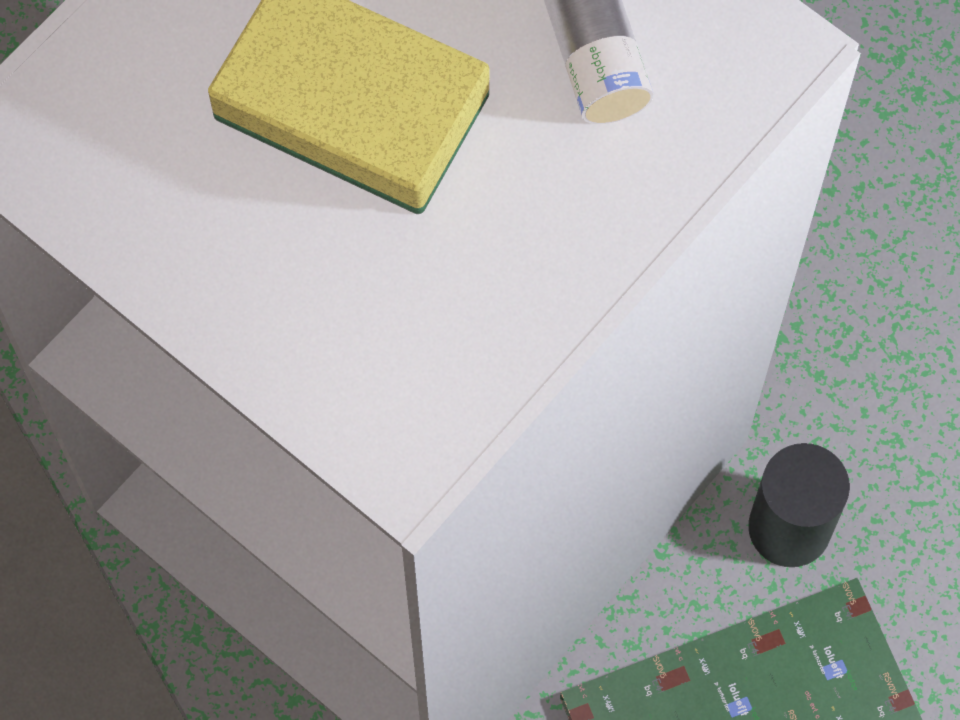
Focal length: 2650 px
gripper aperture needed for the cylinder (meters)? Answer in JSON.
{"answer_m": 0.05}

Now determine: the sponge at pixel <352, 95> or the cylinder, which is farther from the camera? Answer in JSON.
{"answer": "cylinder"}

